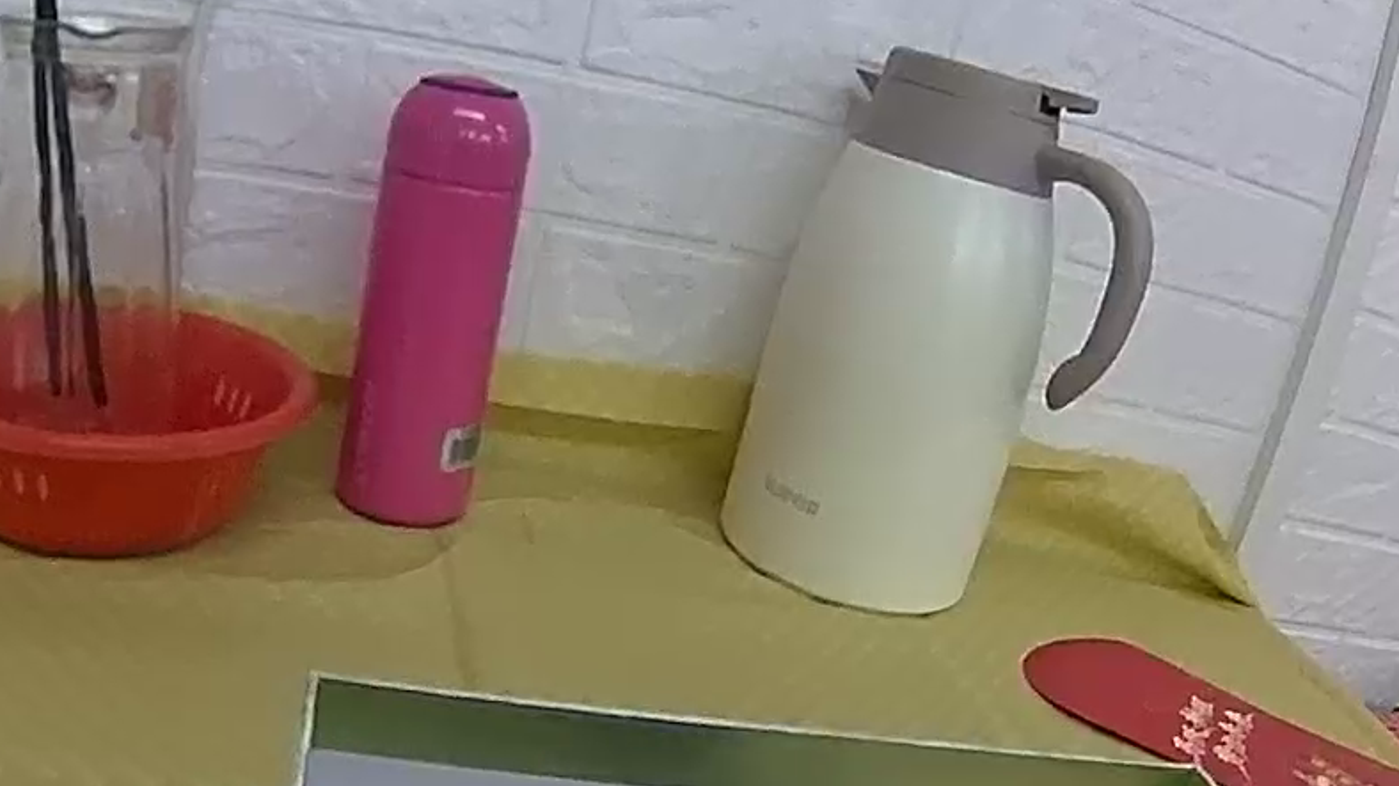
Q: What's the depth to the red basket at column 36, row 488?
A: Close to 19 inches.
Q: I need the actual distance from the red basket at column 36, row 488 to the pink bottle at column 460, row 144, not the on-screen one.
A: Estimated: 9 inches.
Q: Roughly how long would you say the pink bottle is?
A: close to 8 inches
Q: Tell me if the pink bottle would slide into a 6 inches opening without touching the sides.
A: Yes.
